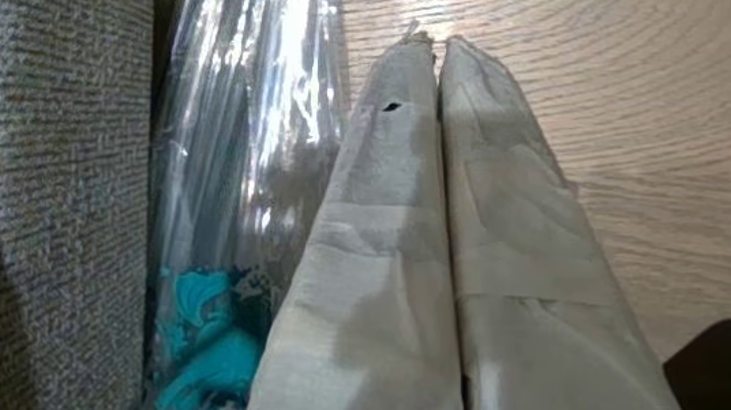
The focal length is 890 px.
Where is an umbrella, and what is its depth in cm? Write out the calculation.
Pixel: (248, 115)
Opposite edges: (171, 57), (338, 93)
Apparent size = sqrt((338 - 171)^2 + (93 - 57)^2) = 171 px
Real size ≈ 10.4 cm
Distance = focal length * real size / apparent size = 890 * 10.4 / 171 = 54.1 cm
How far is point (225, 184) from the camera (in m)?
0.512
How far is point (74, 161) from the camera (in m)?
0.345
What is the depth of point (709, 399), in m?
0.591
